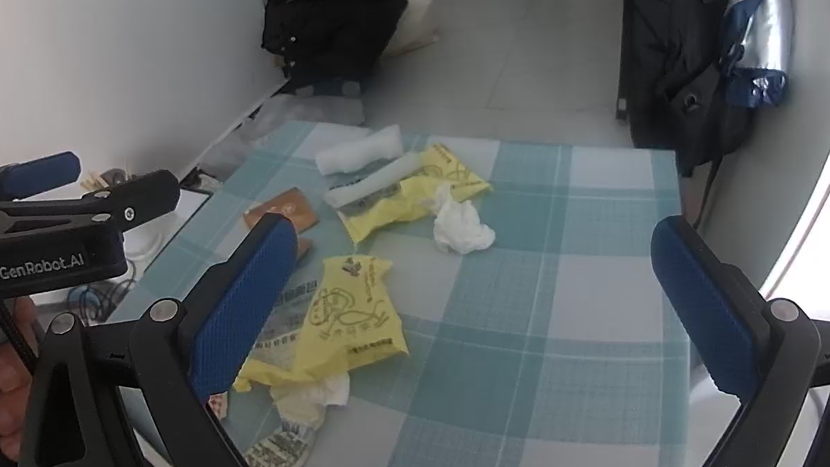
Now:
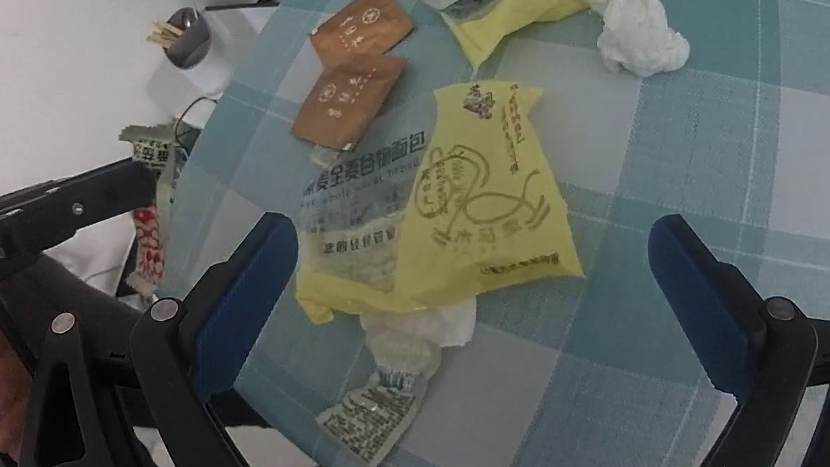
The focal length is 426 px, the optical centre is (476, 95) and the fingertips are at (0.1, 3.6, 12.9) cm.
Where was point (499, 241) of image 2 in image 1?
[357, 333]
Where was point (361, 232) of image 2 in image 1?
[273, 338]
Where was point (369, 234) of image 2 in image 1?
[278, 339]
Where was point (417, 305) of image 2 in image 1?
[309, 377]
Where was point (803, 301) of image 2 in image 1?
[577, 379]
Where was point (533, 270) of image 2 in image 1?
[378, 350]
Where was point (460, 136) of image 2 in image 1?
[338, 283]
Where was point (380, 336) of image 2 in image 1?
[284, 399]
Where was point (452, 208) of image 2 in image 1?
[331, 319]
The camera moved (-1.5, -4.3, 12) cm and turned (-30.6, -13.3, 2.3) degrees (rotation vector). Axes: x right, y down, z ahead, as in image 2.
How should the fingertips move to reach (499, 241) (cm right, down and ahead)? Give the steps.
Same point in image 1: (357, 333)
Lens distortion: too large to triangulate
Estimated depth ~ 14.2 cm
Right of the camera ~ 0.8 cm
Down from the camera ~ 5.1 cm
From the fingertips = (right, down, depth) - fingertips = (0.8, 5.1, 14.2) - (0.1, 3.6, 12.9) = (0.7, 1.5, 1.3) cm
Between the fingers? maybe
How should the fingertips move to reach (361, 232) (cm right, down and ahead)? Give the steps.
Same point in image 1: (273, 338)
Lens distortion: too large to triangulate
Estimated depth ~ 17.9 cm
Right of the camera ~ -5.1 cm
Down from the camera ~ 6.1 cm
From the fingertips = (right, down, depth) - fingertips = (-5.1, 6.1, 17.9) - (0.1, 3.6, 12.9) = (-5.2, 2.5, 5.0) cm
Between the fingers? no
